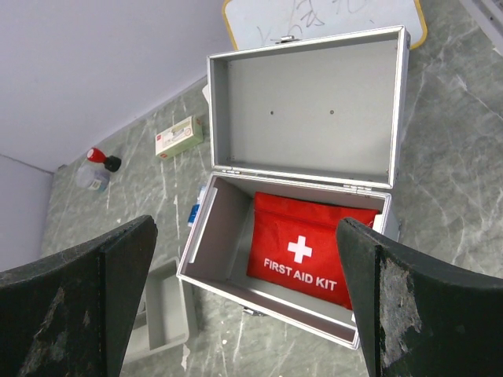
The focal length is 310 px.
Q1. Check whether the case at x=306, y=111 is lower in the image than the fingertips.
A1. no

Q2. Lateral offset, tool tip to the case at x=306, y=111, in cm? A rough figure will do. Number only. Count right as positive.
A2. 7

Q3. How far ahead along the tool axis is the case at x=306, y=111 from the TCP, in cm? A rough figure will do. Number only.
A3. 24

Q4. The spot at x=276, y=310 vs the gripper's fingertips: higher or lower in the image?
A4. lower

